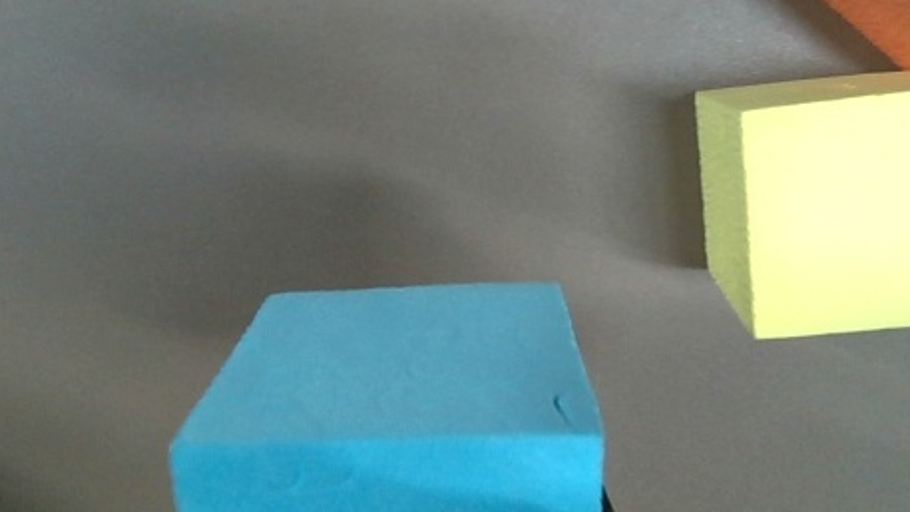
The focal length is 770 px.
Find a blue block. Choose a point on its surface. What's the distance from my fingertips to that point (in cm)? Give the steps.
Where the fingertips would meet: at (414, 477), depth: about 16.4 cm
Blue block: at (387, 461), depth: about 10.2 cm
Forward = object depth - fingertip depth = 10.2 - 16.4 = -6.2 cm
Right of the fingertips: about 0.1 cm
Down from the fingertips: about -2.5 cm
Total distance = sqrt(forward^2 + right^2 + down^2) = sqrt((-6.2)^2 + 0.1^2 + (-2.5)^2) = 6.7 cm
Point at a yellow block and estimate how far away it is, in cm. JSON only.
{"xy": [855, 218], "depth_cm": 18.7}
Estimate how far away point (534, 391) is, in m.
0.112
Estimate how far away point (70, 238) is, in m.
0.272
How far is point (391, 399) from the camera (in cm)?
11.2
